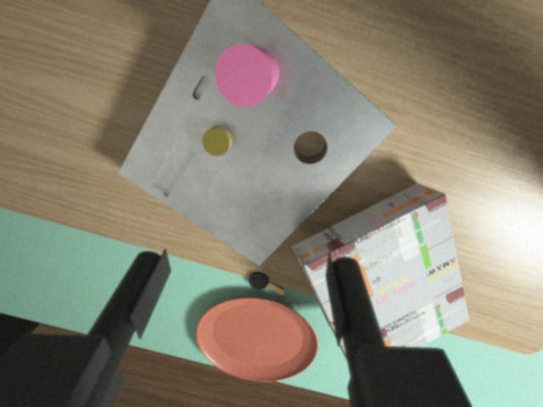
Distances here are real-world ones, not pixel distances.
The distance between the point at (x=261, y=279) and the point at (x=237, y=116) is 18 centimeters.
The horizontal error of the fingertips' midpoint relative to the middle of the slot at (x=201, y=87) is 8 centimeters.
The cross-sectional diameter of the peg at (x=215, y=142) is 2 centimeters.
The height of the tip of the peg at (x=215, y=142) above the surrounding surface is 1 centimeter.
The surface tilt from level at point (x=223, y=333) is 0 degrees.
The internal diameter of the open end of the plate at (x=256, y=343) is 15 centimeters.
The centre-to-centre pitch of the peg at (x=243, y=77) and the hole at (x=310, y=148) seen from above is 7 centimeters.
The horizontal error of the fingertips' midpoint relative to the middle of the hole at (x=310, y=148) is 3 centimeters.
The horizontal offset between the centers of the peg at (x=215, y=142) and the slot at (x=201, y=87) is 4 centimeters.
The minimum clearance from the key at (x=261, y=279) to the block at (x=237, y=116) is 3 centimeters.
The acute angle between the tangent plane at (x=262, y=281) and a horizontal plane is 1 degree.
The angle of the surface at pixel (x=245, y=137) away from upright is 90 degrees.
